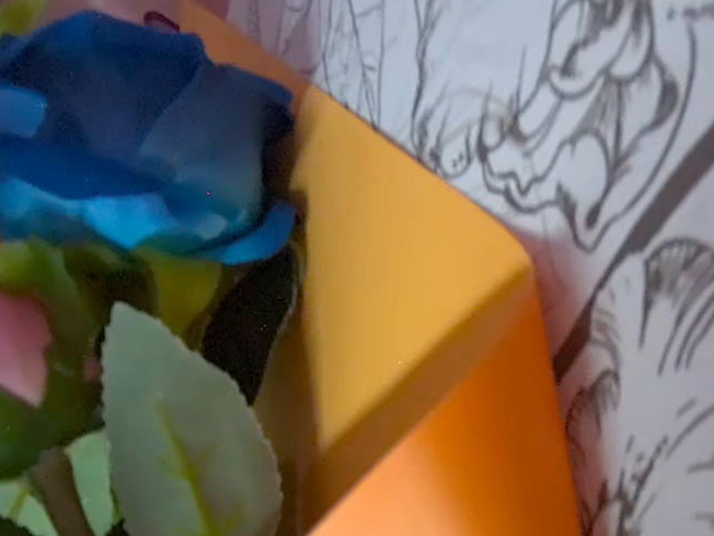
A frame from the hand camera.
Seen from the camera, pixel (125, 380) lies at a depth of 0.17 m.
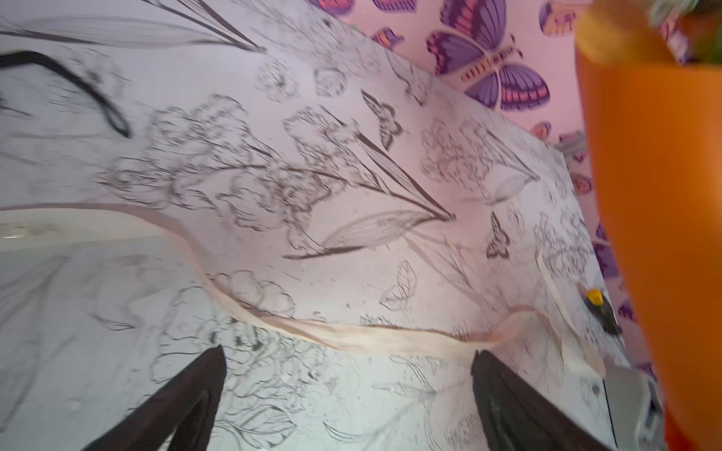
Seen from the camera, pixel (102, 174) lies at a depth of 0.20 m.
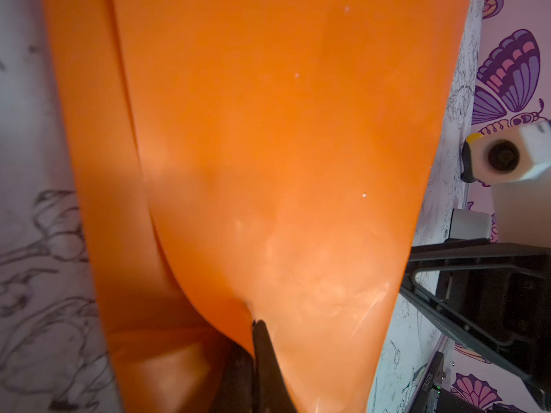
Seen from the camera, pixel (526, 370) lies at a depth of 0.14 m.
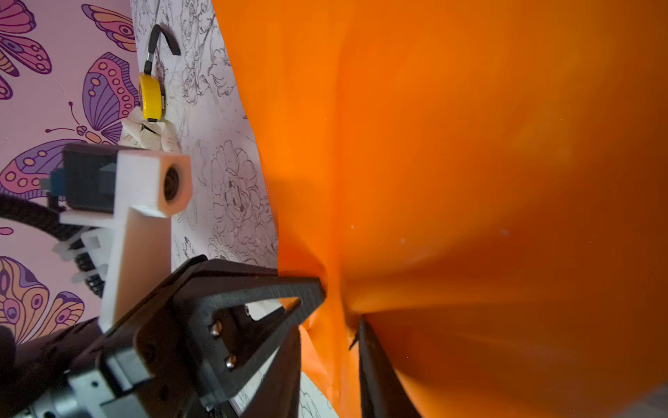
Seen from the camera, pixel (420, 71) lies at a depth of 0.07 m.
